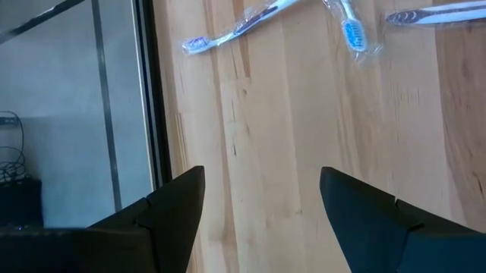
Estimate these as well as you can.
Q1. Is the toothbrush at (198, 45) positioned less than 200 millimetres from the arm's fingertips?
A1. no

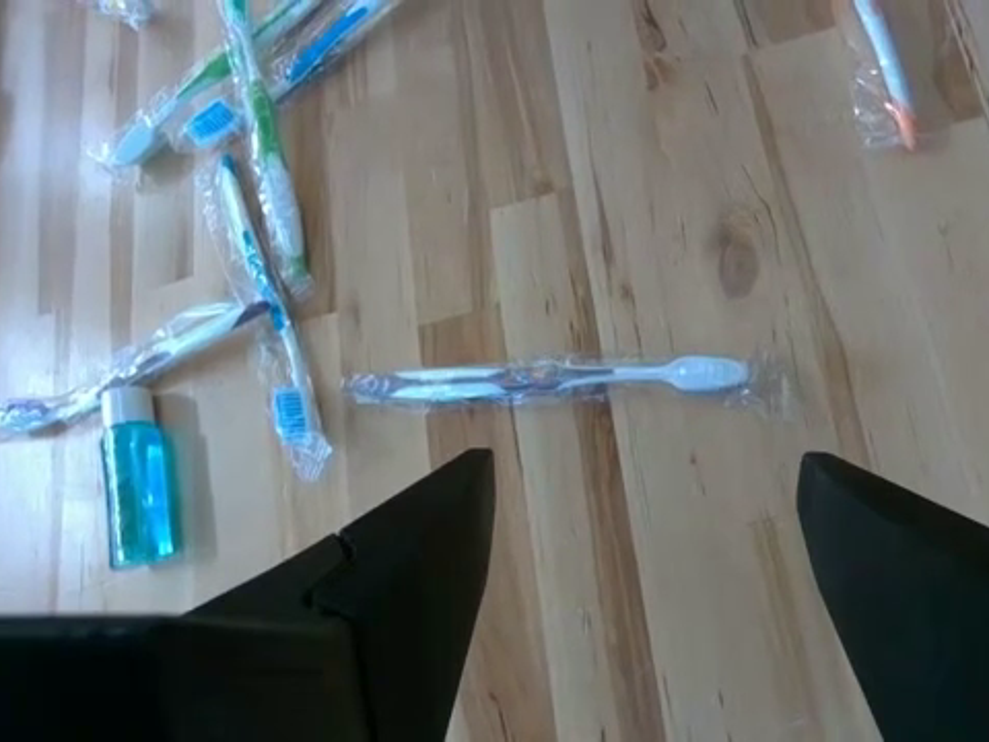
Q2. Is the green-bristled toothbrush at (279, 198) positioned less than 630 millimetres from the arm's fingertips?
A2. yes

